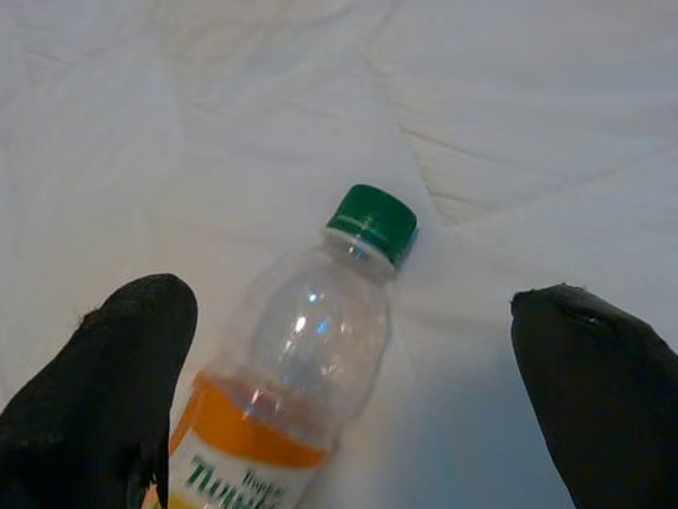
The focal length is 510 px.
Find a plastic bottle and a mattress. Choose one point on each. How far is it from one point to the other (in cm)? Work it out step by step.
Plastic bottle: pixel (291, 375), depth ≈ 18.2 cm
Mattress: pixel (121, 124), depth ≈ 27.1 cm
Offset in the image plane ≈ 14.9 cm
Depth offset = 27.1 − 18.2 = 8.9 cm
Straight-line distance = √(offset in the image plane² + depth offset²) = √(14.9² + 8.9²) = 17.4 cm
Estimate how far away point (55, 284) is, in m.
0.27
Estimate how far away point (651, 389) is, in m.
0.07
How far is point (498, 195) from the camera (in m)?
0.19
